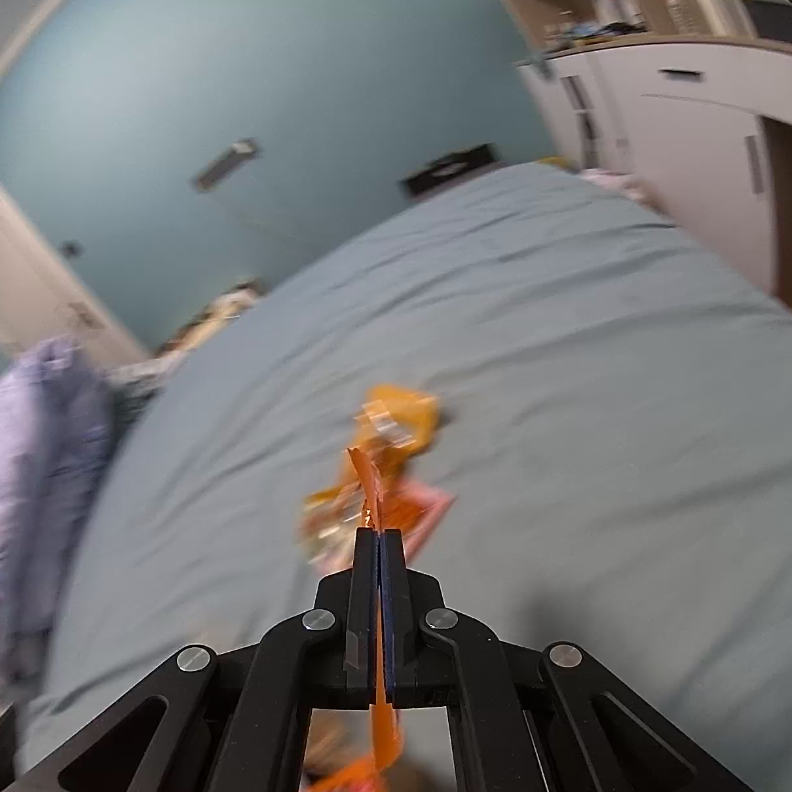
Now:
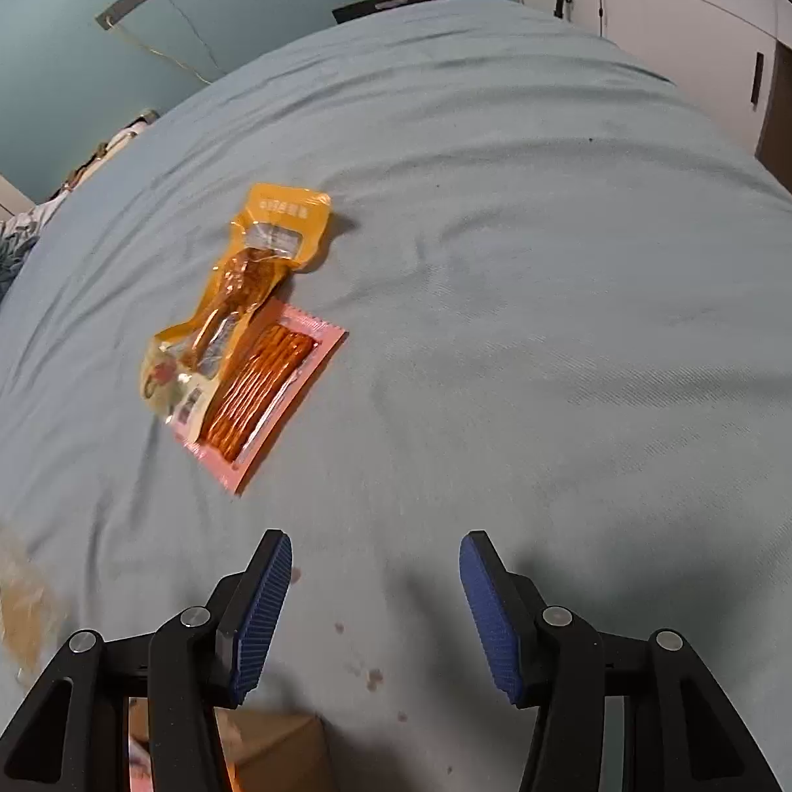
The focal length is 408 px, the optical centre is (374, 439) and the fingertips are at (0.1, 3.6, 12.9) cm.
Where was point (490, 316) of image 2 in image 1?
[549, 478]
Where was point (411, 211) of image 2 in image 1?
[492, 405]
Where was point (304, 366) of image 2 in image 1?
[426, 521]
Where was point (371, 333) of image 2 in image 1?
[470, 497]
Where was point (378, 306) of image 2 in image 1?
[474, 478]
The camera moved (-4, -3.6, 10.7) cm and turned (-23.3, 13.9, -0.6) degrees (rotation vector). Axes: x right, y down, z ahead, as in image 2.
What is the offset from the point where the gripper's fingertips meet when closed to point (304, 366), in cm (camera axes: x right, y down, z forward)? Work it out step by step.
Same point in image 1: (426, 521)
Lens distortion: too large to triangulate
Depth ~ 23.8 cm
Right of the camera ~ -4.2 cm
Down from the camera ~ -4.4 cm
From the fingertips = (right, down, depth) - fingertips = (-4.2, -4.4, 23.8) - (0.1, 3.6, 12.9) = (-4.3, -8.0, 10.9) cm
Between the fingers? no
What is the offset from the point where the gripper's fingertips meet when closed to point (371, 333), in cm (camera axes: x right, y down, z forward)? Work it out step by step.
Same point in image 1: (470, 497)
Lens distortion: small
Without the rotation = (470, 497) rotated by (23.3, -13.9, 0.6) degrees = (369, 328)
Shift in y = 328 - 333 = -5 px, too small to triangulate
Depth ~ 23.8 cm
Right of the camera ~ -0.2 cm
Down from the camera ~ -6.4 cm
From the fingertips = (right, down, depth) - fingertips = (-0.2, -6.4, 23.8) - (0.1, 3.6, 12.9) = (-0.3, -10.0, 10.9) cm
Between the fingers? no
